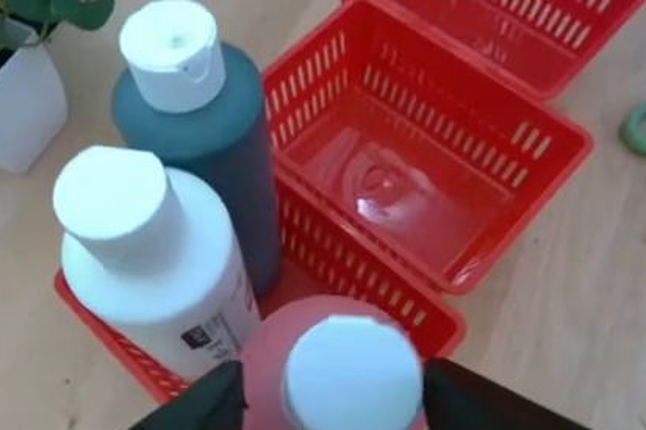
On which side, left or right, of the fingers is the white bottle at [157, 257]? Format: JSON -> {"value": "left"}
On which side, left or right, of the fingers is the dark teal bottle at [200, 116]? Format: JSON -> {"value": "left"}
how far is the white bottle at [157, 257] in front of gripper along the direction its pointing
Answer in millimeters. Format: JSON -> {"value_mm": 28}
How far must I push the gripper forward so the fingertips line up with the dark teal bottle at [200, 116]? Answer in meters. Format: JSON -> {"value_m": 0.065}
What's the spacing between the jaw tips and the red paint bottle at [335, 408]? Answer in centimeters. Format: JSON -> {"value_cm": 1.2}
